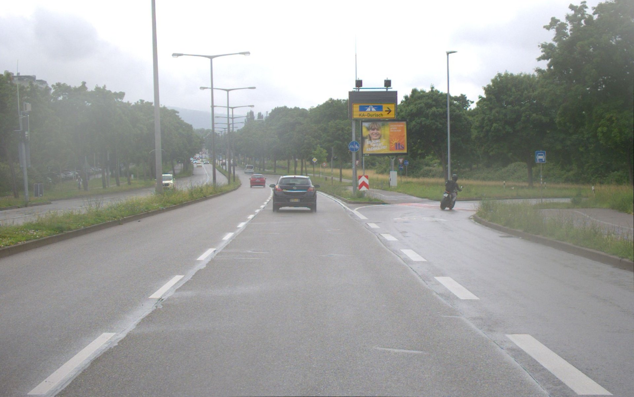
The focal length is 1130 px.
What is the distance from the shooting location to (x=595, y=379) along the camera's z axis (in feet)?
27.1

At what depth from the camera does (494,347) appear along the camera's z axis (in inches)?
386

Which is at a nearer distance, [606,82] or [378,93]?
[378,93]

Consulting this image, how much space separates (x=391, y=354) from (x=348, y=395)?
5.49 ft

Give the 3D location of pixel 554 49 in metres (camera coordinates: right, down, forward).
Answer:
(12.96, -7.75, 61.13)

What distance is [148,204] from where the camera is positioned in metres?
36.7

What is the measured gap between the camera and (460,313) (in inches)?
480

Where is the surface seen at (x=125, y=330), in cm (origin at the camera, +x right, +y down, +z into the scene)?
(-175, 125, 1047)

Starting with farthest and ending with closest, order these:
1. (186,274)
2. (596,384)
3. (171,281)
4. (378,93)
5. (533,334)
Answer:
(378,93)
(186,274)
(171,281)
(533,334)
(596,384)

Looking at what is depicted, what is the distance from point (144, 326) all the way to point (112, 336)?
29.0 inches

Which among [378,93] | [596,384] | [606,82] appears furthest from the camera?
[606,82]

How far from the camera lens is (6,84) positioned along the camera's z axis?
78.2 metres

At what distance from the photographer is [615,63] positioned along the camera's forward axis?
58.3 meters

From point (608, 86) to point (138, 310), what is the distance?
5624cm

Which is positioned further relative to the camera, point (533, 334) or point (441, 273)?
point (441, 273)

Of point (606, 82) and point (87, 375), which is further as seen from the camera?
point (606, 82)

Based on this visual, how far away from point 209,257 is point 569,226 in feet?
32.6

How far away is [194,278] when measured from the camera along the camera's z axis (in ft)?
50.7

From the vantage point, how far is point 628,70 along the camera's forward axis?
63.9 meters

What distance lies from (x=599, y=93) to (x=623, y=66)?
71.2 inches

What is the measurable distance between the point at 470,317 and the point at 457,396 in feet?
13.7

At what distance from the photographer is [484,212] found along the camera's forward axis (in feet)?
130

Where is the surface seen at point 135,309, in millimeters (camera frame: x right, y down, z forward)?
(-1904, 1214, 12027)
